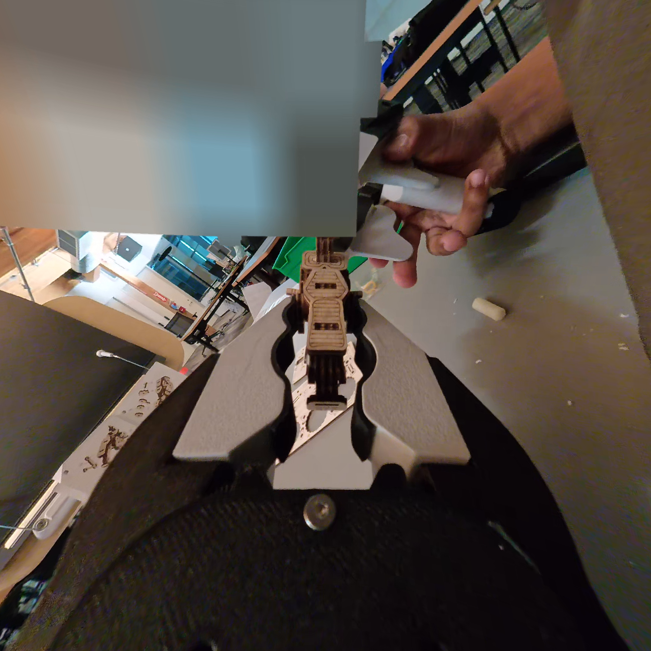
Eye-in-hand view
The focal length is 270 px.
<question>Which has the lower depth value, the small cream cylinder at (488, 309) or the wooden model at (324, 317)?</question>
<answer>the wooden model</answer>
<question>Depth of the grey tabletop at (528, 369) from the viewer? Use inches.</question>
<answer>6.4 inches</answer>
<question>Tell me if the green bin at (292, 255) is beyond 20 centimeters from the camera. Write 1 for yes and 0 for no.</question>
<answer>1</answer>
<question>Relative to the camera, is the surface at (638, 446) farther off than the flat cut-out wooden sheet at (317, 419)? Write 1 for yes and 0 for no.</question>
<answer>0</answer>
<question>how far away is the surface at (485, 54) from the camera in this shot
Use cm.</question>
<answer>189.7 centimeters</answer>
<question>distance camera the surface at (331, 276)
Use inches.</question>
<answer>4.8 inches</answer>
